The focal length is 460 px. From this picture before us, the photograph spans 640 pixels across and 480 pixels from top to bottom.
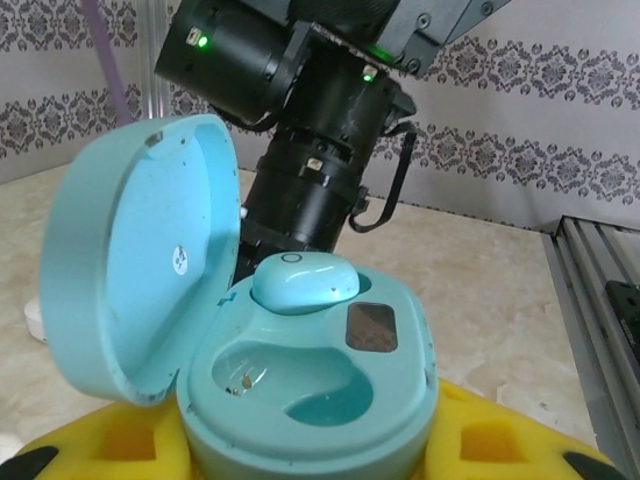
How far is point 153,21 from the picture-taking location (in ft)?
2.548

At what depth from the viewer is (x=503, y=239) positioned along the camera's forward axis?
61.5cm

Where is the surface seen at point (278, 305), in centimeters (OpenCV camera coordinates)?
(-0.8, 1.2, 8.4)

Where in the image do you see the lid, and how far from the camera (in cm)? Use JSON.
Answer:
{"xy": [132, 266], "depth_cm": 6.9}

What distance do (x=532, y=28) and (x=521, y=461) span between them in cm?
70.3

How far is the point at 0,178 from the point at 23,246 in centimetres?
20.4

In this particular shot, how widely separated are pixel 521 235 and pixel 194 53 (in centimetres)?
54.0

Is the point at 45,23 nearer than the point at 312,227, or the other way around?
the point at 312,227

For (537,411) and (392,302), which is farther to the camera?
(537,411)

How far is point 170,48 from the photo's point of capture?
0.690ft

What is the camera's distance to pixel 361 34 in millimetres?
217

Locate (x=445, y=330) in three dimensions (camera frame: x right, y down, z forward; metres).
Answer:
(0.112, 0.081, 0.417)

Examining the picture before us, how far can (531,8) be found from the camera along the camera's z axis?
62.3cm

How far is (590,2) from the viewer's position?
0.601m

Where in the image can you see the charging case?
(300, 417)

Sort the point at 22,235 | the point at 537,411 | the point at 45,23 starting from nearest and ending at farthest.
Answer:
the point at 537,411 → the point at 22,235 → the point at 45,23

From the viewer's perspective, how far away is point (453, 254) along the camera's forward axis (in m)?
0.557

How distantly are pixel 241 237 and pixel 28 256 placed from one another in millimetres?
355

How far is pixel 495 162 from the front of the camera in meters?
0.716
